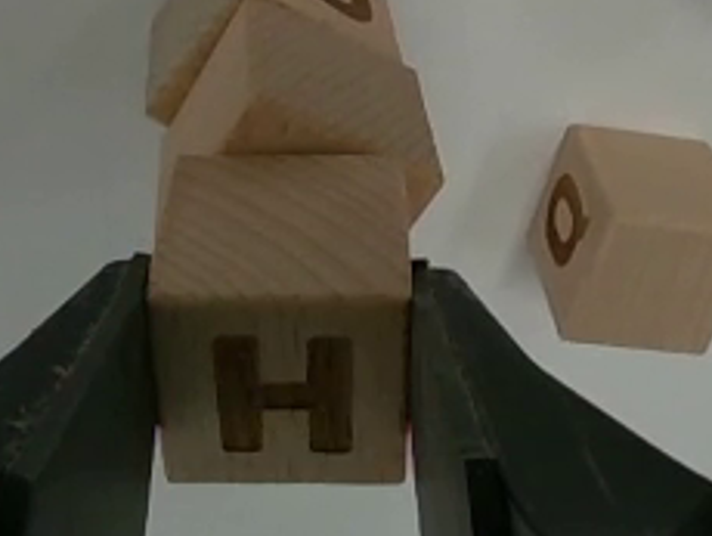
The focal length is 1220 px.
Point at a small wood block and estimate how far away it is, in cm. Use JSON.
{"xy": [280, 280], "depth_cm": 13.4}
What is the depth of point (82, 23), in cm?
21.0
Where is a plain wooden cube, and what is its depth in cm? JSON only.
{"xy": [286, 85], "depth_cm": 15.9}
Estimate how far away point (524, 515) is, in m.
0.071
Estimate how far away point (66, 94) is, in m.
0.218
